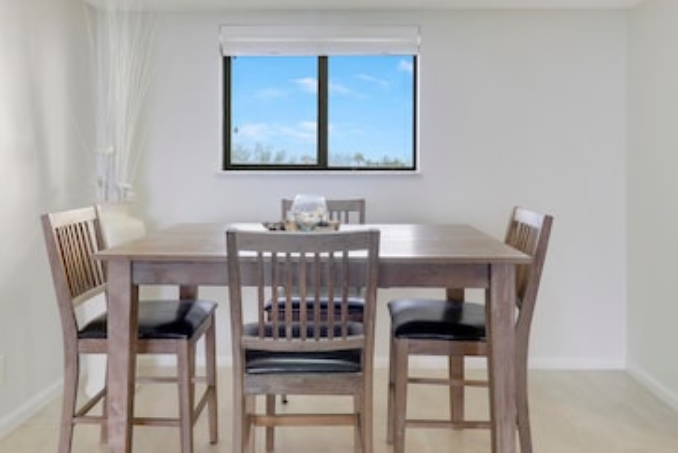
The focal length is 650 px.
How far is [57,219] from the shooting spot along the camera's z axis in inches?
87.4

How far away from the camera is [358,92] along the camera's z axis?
3.92 meters

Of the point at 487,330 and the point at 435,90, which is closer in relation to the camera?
the point at 487,330

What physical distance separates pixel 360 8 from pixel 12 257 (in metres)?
2.26

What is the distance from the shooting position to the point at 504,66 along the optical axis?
3.80m

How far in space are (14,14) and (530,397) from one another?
3.10 metres

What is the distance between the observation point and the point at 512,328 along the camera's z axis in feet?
6.73

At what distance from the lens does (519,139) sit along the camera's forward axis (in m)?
3.83

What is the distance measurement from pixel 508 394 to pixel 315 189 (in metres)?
2.07

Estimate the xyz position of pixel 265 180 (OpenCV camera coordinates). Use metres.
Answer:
(-0.45, -0.28, 3.86)

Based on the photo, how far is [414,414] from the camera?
10.3ft

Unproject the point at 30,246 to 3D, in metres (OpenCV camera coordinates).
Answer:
(-1.46, 0.09, 3.02)

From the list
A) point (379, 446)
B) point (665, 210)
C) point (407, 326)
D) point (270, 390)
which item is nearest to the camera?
point (270, 390)

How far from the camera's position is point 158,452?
106 inches

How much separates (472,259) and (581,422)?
1503 millimetres

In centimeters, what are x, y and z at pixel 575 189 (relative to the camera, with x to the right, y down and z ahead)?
(136, -22, 385)

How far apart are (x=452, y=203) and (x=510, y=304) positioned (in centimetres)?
185

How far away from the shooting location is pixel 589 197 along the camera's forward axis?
3.85 metres

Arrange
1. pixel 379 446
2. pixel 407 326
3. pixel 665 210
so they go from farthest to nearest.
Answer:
1. pixel 665 210
2. pixel 379 446
3. pixel 407 326

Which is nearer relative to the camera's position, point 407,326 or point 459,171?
point 407,326

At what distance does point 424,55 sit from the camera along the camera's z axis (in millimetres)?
3777

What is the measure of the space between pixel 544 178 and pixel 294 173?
1.45 m

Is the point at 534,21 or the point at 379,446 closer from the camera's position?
the point at 379,446
